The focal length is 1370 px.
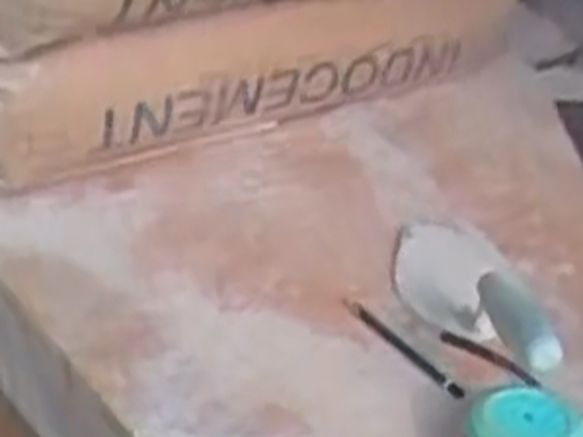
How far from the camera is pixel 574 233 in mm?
1152

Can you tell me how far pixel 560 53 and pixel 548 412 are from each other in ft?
2.155

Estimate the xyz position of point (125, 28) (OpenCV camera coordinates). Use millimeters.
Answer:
(-124, -143, 1052)

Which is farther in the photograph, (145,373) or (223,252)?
(223,252)

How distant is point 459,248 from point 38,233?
1.048 ft

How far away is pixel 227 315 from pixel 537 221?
0.308m

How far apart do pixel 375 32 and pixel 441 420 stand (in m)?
0.460

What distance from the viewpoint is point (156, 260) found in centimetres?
103.5

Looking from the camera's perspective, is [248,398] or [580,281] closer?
[248,398]

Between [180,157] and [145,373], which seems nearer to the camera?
[145,373]

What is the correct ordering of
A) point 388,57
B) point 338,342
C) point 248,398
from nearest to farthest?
point 248,398
point 338,342
point 388,57

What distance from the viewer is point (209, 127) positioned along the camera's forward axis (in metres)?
1.157

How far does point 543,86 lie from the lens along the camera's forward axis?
1.444 m

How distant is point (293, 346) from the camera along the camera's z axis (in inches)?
38.15

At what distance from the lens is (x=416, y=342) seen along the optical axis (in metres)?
0.963

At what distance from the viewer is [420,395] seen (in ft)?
3.060

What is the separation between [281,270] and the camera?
1.058 m

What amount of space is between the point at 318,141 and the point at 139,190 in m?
0.195

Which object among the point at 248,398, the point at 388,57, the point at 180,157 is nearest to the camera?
the point at 248,398

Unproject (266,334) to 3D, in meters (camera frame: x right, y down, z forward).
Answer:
(-0.018, 0.081, 0.967)

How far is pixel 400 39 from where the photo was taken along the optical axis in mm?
1273

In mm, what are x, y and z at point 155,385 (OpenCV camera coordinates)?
(-87, 107, 894)

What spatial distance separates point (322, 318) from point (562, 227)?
0.837 feet
